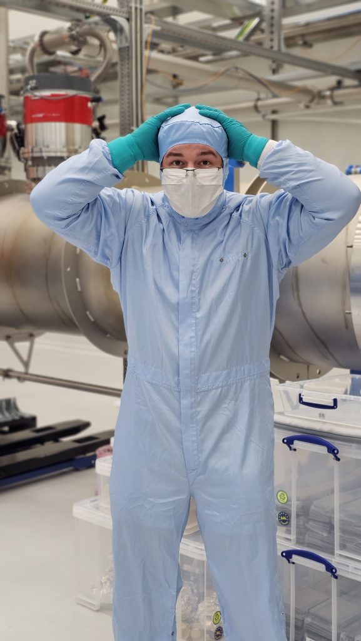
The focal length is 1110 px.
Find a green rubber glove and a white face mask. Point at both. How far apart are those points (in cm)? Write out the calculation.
Green rubber glove: at (141, 141), depth ≈ 274.2 cm
White face mask: at (192, 189), depth ≈ 269.6 cm
Offset across the image ≈ 17.7 cm
Depth offset = 274.2 - 269.6 = 4.6 cm
Distance = √(offset across the image² + depth offset²) = √(17.7² + 4.6²) = 18.3 cm
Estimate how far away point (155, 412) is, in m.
2.752
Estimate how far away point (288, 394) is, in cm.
318.2
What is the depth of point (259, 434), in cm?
274.8
